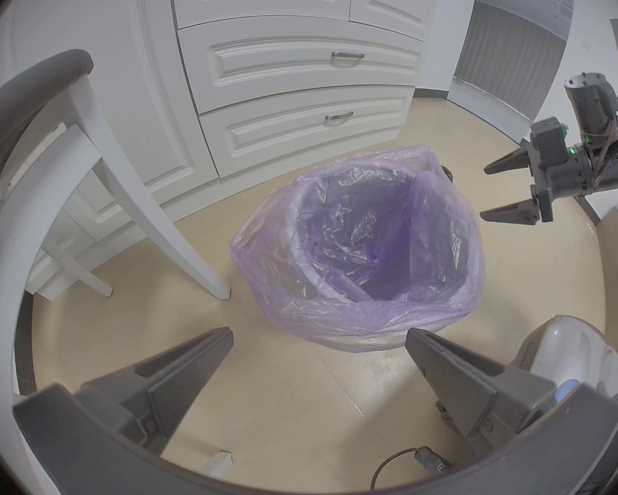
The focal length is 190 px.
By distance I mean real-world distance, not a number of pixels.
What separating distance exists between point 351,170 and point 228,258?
349 millimetres

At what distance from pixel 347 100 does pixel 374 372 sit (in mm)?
709

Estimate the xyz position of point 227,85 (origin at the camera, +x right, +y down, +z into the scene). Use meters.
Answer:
(-0.175, -0.336, 0.305)

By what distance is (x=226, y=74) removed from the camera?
28.6cm

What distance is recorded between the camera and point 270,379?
0.31m

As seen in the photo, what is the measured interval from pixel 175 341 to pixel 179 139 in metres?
0.44

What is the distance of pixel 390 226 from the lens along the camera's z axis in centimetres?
28.5

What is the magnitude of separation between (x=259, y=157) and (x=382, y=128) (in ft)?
1.74

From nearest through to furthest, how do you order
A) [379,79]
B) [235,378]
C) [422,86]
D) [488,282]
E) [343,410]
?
[343,410] → [235,378] → [488,282] → [379,79] → [422,86]

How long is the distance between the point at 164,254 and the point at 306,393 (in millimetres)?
478

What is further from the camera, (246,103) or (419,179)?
(246,103)

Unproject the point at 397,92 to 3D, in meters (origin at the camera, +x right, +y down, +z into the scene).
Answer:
(0.324, -0.572, 0.539)

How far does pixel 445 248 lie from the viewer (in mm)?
200

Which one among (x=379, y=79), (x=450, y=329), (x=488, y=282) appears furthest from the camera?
(x=379, y=79)

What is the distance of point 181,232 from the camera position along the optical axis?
48.6 cm

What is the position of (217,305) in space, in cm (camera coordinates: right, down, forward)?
(-19.8, 12.7, 38.6)

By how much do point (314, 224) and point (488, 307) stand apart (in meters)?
0.49

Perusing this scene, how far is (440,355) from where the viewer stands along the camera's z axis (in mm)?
61

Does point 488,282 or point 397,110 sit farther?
point 397,110

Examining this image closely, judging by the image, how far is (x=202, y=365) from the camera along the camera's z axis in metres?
0.07

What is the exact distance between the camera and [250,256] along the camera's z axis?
19.4 centimetres

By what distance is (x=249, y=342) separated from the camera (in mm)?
348

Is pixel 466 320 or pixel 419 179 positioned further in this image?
pixel 466 320
